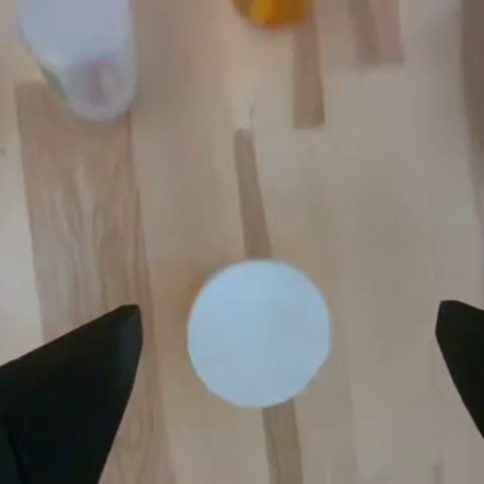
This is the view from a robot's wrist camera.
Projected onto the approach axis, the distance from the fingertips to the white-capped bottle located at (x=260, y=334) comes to 1.9 centimeters.
